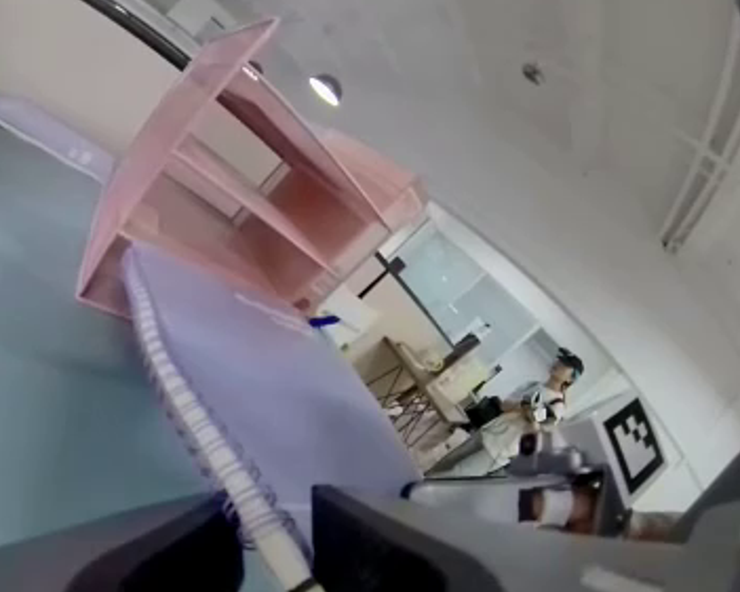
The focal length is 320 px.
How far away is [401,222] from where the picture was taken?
0.458 metres

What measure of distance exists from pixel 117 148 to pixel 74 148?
147 mm

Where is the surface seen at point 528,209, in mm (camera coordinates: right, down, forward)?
(1819, -979, 3672)

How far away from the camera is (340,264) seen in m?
0.444

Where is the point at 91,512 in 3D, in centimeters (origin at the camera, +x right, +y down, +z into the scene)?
(-14.4, 12.1, 10.3)

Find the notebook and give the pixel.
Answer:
(279,384)

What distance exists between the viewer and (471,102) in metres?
4.105

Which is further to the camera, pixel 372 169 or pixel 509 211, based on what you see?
pixel 509 211

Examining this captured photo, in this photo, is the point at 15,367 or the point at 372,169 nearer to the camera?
the point at 15,367

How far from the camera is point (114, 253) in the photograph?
204 millimetres

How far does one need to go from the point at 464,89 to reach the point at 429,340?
3.513m

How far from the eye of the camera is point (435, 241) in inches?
228.80

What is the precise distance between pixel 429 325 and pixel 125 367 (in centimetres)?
216.6

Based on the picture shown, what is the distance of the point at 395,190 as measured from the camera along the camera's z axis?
1.408 feet

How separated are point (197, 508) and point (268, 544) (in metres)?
0.023

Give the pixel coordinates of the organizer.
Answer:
(239, 190)

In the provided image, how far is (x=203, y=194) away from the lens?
51.5 centimetres

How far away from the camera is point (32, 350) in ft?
0.429

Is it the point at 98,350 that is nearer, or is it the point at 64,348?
the point at 64,348
